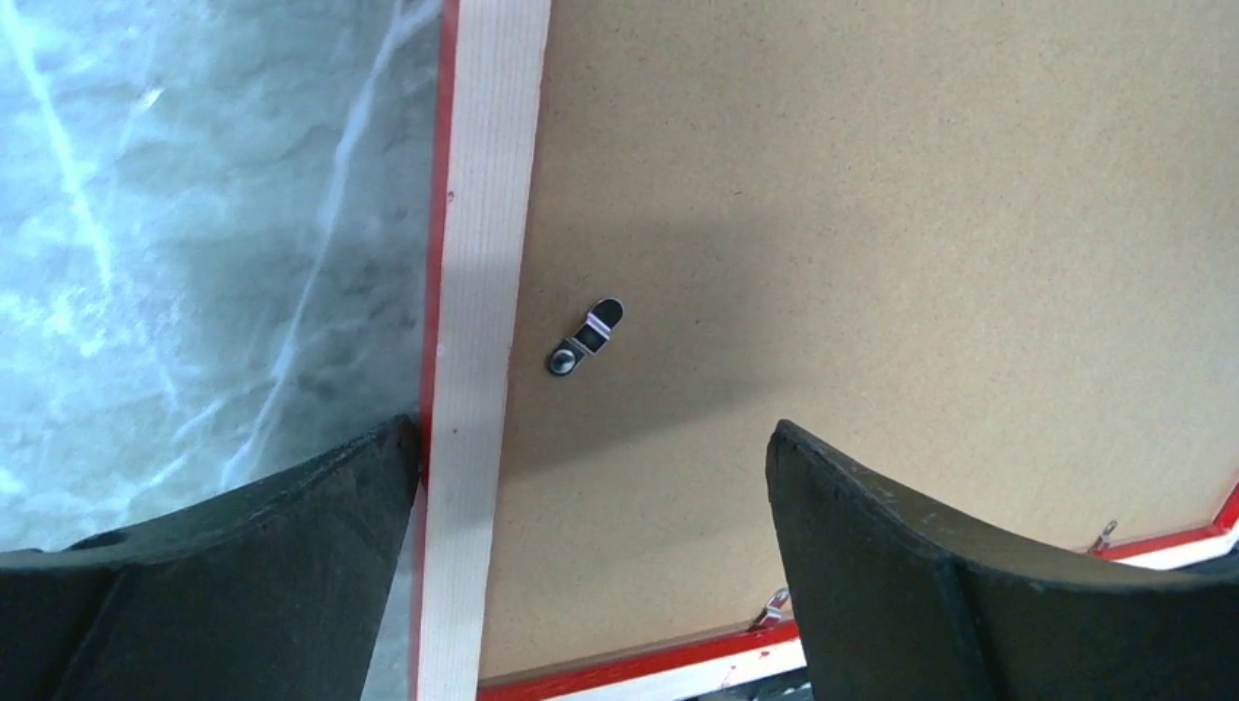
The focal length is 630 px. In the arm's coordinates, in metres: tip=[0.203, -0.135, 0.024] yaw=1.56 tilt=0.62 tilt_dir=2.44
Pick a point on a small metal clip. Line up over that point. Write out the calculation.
Small metal clip: at (582, 343)
Spot straight below the gripper: (568, 398)
Error right in the image ~ 0.004 m
Error up in the image ~ 0.015 m
Image right, in the arm's axes = (cos(yaw), sin(yaw)) = (cos(1.56), sin(1.56)) = (0.011, 1.000)
Image up, in the arm's axes = (-sin(yaw), cos(yaw)) = (-1.000, 0.011)
Move = error right * image right + error up * image up = 0.004 * (0.011, 1.000) + 0.015 * (-1.000, 0.011) = (-0.015, 0.004) m
Goal = tip + move = (0.203, -0.135) + (-0.015, 0.004) = (0.188, -0.131) m
Distance to move = sqrt((-0.015)**2 + 0.004**2) = 0.016 m
Lined up already (within 0.02 m)? 0.016 < 0.02, so yes
